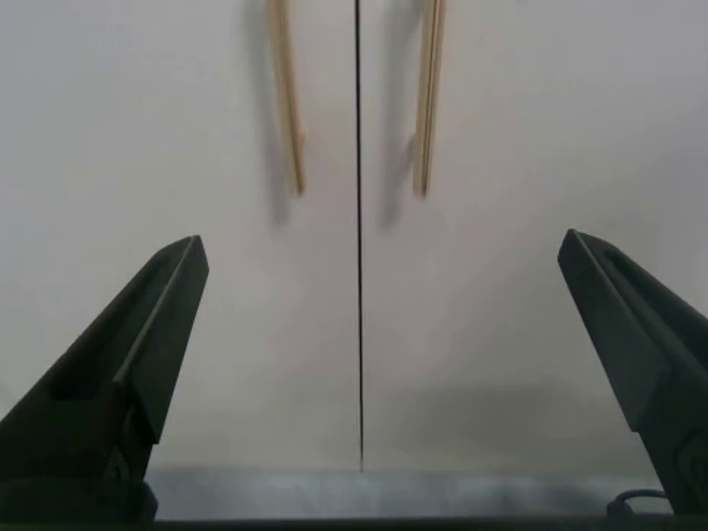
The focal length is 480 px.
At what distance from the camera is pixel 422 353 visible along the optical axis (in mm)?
463

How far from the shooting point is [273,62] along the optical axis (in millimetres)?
252

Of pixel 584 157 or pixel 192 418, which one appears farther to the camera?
pixel 192 418

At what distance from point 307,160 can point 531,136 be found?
0.472 ft

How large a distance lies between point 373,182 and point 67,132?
0.20 metres

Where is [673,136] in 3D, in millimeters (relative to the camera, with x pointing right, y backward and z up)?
(202, -305, 82)

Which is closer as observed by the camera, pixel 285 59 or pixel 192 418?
pixel 285 59

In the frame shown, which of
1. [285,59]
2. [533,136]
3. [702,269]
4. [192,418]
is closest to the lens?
[285,59]

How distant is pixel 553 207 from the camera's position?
34.3cm

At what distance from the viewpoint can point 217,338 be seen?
44.3cm

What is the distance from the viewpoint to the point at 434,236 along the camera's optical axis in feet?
1.19

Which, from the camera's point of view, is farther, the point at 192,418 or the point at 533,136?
the point at 192,418

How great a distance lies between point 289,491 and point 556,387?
45.1cm

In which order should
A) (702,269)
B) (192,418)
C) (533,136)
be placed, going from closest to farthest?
(533,136) < (702,269) < (192,418)

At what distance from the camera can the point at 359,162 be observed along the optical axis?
319 mm

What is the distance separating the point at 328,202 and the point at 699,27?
0.24 m

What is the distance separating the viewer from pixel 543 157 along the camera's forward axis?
316mm

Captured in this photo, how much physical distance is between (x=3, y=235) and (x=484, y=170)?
0.35 meters

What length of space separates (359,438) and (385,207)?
350mm

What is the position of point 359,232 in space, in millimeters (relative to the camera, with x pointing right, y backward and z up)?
(4, -359, 25)

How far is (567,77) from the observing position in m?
0.28

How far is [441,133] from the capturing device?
0.994 feet

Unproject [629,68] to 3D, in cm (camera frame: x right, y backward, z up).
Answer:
(15.7, -27.6, 11.3)
